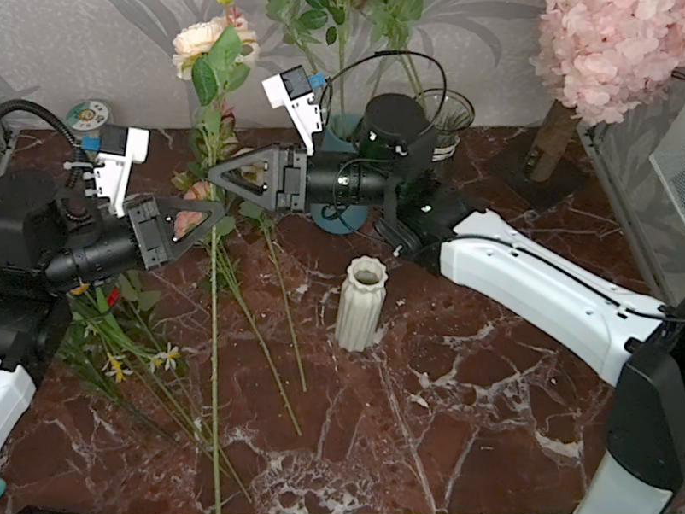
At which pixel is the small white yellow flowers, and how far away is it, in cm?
(112, 369), 85.3 cm
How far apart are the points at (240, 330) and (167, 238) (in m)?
0.390
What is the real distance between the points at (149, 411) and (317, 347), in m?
0.260
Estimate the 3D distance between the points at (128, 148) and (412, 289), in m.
0.577
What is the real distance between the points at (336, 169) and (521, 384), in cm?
50.3
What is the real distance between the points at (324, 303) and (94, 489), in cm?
41.6
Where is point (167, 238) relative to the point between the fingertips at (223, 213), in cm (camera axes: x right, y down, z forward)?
-5.2, 2.4, -3.3
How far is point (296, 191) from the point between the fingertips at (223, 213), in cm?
8.3
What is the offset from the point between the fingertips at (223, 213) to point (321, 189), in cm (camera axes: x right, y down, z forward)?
10.1, -2.5, -0.5
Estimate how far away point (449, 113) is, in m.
1.003
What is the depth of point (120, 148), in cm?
61.2
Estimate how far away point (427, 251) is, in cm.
59.7
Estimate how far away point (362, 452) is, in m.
0.851
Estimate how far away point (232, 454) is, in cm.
84.3
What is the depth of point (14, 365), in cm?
49.0
